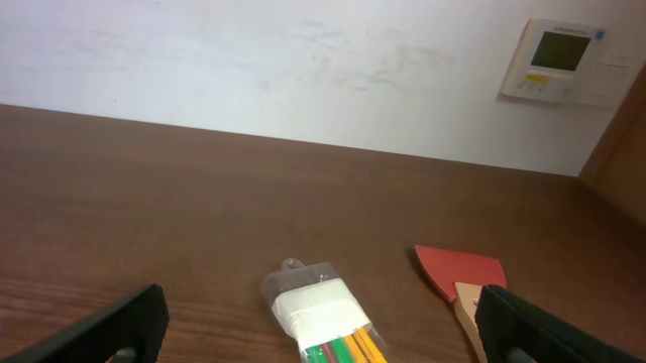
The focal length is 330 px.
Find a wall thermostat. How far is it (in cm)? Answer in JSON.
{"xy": [562, 57], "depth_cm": 54.8}
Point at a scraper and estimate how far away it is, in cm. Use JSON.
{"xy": [461, 274], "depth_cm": 34.6}
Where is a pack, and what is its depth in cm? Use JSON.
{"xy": [323, 315], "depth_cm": 25.6}
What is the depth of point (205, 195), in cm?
43.2
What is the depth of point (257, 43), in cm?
54.5
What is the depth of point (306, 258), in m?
0.356
